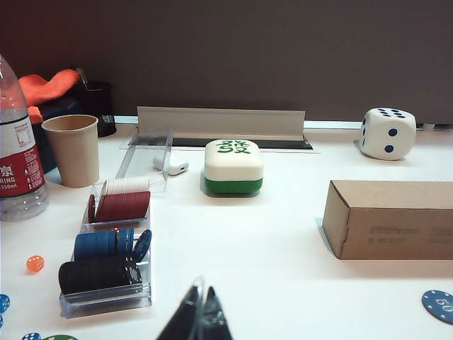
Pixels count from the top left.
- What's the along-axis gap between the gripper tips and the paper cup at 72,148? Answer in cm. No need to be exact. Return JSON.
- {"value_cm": 34}
